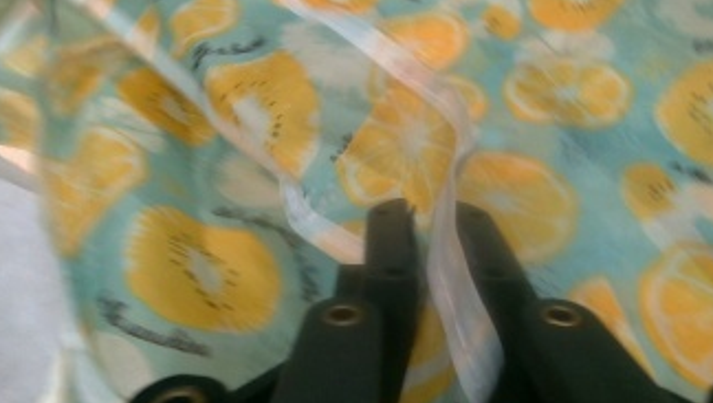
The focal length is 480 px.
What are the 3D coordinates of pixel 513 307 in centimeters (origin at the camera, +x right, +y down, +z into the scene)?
(2.5, 1.7, 7.3)

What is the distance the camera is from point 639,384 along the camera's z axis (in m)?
0.06

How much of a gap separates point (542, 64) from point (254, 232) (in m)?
0.14

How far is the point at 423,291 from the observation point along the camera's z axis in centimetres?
8.3

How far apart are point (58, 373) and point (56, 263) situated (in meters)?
0.05

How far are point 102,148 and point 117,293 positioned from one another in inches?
2.73

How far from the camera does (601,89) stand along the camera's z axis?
7.15 inches

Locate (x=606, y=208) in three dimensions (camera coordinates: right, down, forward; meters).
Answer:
(0.079, 0.002, 0.147)

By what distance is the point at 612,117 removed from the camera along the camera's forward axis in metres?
0.17

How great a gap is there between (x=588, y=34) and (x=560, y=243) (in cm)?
11.1

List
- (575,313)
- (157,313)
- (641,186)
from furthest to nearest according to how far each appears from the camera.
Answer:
(641,186), (157,313), (575,313)

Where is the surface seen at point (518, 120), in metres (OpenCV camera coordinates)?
(0.061, -0.030, 0.177)

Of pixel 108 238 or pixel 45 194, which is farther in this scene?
pixel 45 194

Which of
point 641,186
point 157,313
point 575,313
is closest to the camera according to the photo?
point 575,313

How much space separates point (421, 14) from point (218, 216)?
0.14 meters

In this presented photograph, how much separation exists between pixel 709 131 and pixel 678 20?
6.3 centimetres

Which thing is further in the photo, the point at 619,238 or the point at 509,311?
the point at 619,238

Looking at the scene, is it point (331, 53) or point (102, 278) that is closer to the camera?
point (102, 278)

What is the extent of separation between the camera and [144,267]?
13.5cm

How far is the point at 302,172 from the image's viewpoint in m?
0.15

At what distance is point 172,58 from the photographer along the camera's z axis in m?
0.18

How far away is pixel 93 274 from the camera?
0.14 m

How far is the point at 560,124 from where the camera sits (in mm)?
173
